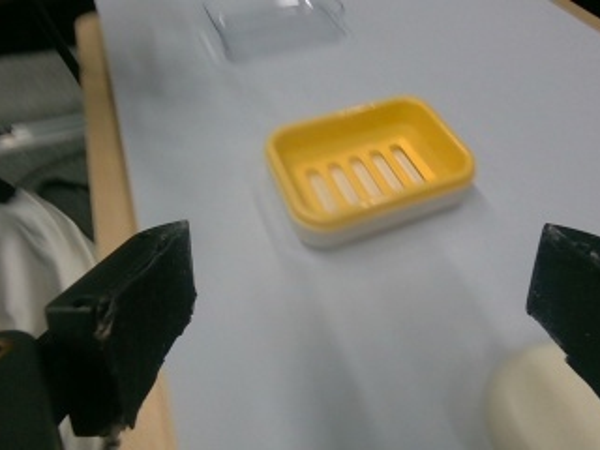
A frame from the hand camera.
- the point at column 548, row 173 distance from lens: 0.31 meters
- the point at column 79, row 205-the bar located at column 542, row 402 closer to camera: the bar located at column 542, row 402
- range offset the point at column 347, row 287 behind the point at column 364, row 422: 0.05 meters
- distance camera to the point at column 375, row 308: 0.25 meters
- the point at column 315, row 362 distance to camera: 0.23 meters
- the point at column 87, row 409 depth: 0.06 meters
- distance from the point at column 375, row 308 to the bar located at column 542, row 402: 0.10 meters
